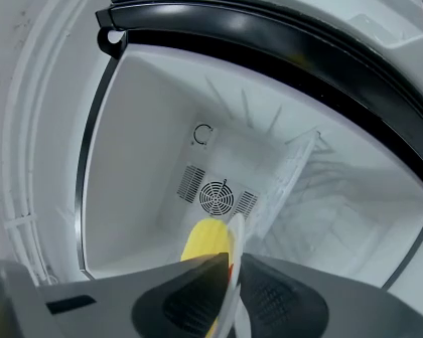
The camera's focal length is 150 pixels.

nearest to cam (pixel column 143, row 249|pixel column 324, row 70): Pixel column 324, row 70
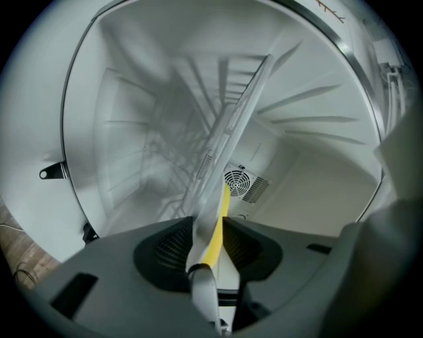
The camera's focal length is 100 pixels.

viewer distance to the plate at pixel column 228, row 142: 3 inches
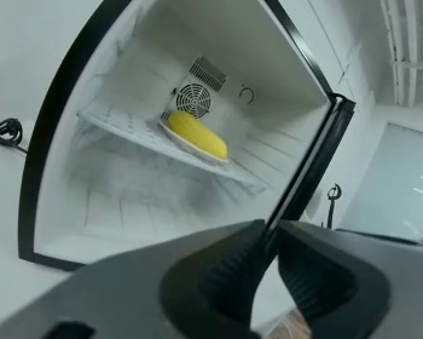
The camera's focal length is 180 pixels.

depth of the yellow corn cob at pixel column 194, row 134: 13 inches
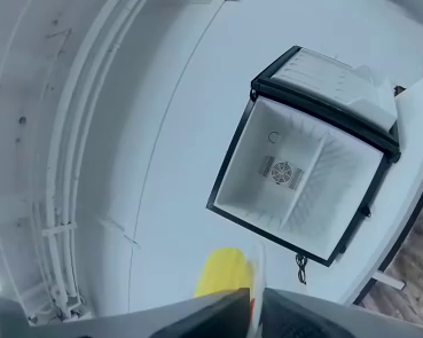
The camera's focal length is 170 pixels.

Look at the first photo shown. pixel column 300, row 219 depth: 12 inches
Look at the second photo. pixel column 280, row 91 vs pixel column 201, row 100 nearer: Pixel column 280, row 91
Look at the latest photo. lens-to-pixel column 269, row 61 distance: 45 inches
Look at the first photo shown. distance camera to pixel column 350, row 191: 9 inches
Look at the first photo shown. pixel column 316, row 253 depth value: 10 inches
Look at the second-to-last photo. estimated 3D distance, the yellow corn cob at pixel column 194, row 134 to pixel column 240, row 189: 8 inches
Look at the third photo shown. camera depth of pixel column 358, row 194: 84 inches
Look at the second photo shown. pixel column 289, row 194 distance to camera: 9 inches
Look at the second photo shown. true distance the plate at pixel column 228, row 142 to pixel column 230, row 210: 12 inches
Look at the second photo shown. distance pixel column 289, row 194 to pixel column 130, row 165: 16 inches
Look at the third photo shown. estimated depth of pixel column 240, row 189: 18 inches
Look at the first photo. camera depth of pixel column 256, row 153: 13 inches
